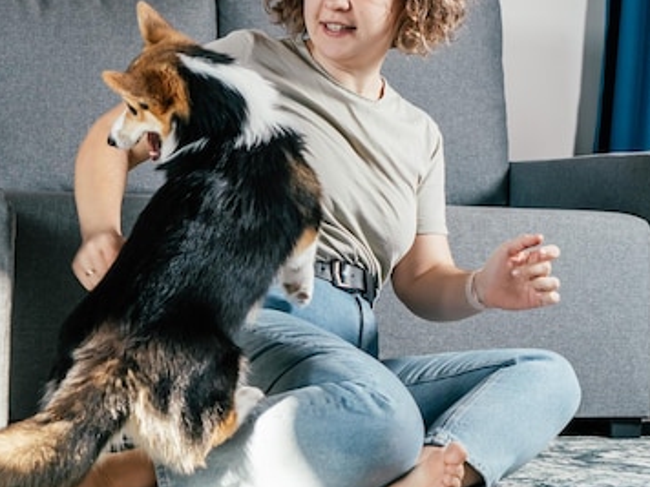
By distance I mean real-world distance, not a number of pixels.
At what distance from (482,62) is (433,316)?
149 centimetres

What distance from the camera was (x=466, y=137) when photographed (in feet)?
10.5

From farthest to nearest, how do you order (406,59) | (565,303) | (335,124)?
(406,59) > (565,303) > (335,124)

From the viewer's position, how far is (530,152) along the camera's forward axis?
3738mm

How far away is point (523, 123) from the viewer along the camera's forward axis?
3713 mm

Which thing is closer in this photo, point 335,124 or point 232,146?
point 232,146

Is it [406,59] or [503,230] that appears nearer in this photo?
[503,230]

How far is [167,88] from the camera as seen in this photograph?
148 centimetres

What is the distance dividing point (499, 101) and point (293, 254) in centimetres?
185

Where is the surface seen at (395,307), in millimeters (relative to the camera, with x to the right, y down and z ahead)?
(129, 118, 2383)

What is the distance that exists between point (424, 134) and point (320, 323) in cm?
37

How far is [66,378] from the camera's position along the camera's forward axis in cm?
147

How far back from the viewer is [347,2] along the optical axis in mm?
1794

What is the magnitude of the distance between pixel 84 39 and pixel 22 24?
0.47 feet

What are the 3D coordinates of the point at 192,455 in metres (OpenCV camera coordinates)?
(-0.15, 0.25, 1.48)

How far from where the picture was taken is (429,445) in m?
1.65

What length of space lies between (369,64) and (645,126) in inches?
74.9

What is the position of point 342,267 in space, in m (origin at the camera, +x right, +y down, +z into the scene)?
(0.02, 0.03, 1.74)

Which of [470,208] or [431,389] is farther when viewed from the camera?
[470,208]

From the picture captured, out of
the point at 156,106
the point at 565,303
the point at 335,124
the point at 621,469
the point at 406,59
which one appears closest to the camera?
the point at 156,106

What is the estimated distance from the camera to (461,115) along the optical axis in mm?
3206

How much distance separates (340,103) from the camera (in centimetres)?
182

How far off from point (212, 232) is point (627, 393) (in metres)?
1.38
